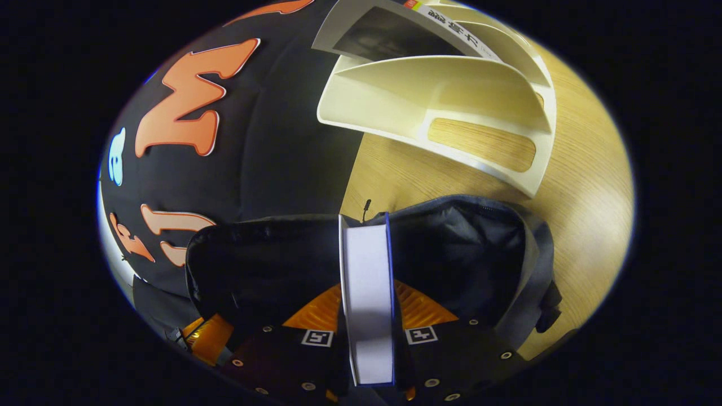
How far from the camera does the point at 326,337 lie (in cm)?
6.4

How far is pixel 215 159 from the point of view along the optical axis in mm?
311

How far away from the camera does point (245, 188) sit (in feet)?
1.318

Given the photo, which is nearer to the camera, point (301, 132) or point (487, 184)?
point (487, 184)

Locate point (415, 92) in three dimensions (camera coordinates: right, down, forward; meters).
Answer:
(0.081, -0.197, 0.212)

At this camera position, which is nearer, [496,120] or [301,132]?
[496,120]

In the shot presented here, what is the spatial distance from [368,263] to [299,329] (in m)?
0.069

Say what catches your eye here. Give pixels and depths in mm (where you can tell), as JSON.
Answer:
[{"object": "blue-edged book", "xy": [368, 299], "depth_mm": 108}, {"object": "schoolbag", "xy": [479, 242]}, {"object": "bookshelf", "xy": [450, 96]}]

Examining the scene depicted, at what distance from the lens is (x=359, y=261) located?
12.2cm

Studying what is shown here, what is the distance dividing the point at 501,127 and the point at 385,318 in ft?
0.862

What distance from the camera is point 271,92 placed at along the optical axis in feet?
0.972

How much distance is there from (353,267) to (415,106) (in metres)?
0.286

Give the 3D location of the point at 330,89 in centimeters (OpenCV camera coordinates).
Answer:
(-4.3, -18.2, 19.7)

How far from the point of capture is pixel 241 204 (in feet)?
1.358

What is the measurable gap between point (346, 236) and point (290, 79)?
427mm

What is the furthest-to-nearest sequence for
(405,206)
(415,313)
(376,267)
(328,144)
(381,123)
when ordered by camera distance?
1. (328,144)
2. (405,206)
3. (381,123)
4. (376,267)
5. (415,313)

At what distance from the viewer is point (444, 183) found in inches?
10.07

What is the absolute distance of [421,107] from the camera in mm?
253
